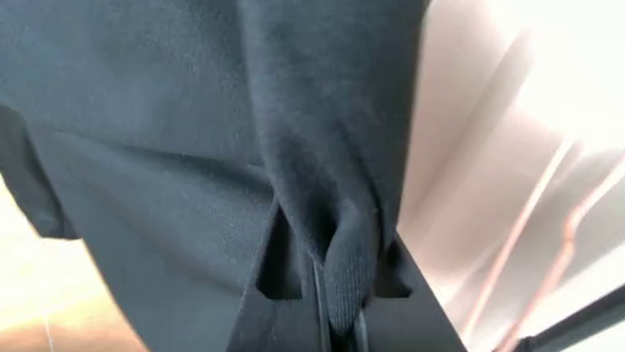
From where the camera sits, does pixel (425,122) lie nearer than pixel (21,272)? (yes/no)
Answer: yes
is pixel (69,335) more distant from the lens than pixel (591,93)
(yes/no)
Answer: yes
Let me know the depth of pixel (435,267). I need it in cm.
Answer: Pixel (435,267) sits about 88.8 cm away.
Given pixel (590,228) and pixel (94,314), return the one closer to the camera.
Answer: Going with pixel (590,228).
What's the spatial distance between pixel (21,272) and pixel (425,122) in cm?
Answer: About 123.8 cm, straight-line.
